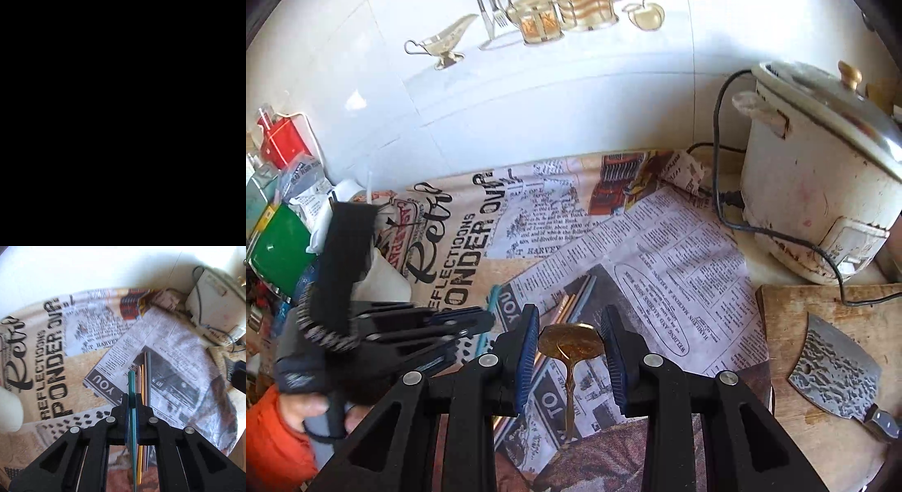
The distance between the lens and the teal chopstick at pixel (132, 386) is 13 centimetres.
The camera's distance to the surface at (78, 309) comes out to 27 centimetres.
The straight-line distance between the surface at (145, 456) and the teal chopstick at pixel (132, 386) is 13 centimetres.
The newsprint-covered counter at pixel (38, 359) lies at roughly 20 centimetres from the camera.
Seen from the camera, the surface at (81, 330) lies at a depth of 24 centimetres.
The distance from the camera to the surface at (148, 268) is 23 centimetres.
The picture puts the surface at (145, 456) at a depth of 15 centimetres.
